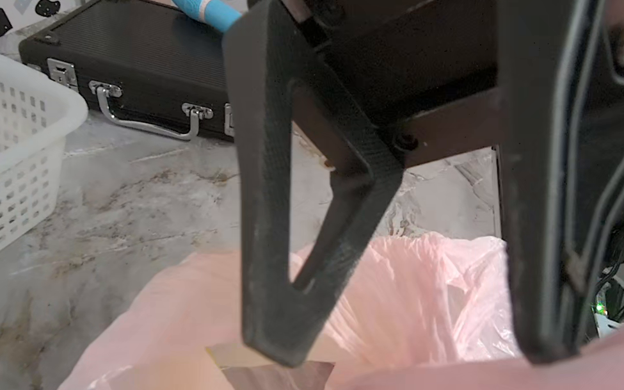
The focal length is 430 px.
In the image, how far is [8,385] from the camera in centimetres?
31.7

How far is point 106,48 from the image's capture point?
0.547 metres

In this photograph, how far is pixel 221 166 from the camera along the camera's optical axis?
521mm

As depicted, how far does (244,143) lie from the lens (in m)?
0.102

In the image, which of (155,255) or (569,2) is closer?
(569,2)

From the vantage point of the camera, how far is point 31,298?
0.367 metres

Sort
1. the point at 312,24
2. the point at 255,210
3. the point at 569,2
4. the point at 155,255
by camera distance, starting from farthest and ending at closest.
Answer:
the point at 155,255 → the point at 312,24 → the point at 255,210 → the point at 569,2

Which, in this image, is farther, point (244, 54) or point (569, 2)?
point (244, 54)

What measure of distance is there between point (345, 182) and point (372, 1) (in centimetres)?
4.9

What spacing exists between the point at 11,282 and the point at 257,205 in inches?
14.38

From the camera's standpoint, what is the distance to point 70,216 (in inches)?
17.05

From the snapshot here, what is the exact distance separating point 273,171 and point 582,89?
6.3cm

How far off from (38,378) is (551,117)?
1.208 ft

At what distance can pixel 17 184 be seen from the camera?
1.180ft

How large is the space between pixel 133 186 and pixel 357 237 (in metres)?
0.404

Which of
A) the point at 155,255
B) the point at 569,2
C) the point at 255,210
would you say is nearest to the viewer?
the point at 569,2

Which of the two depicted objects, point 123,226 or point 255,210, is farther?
point 123,226

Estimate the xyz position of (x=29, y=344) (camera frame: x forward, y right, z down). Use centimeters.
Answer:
(33.9, -20.1, 10.2)

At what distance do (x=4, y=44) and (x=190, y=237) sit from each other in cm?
42.9

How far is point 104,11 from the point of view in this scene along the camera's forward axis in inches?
24.14

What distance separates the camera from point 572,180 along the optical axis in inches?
2.25

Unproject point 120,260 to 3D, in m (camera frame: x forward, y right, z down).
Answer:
(0.404, -0.165, 0.055)

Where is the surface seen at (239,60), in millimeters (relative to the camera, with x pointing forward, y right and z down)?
(111, -17, -31)
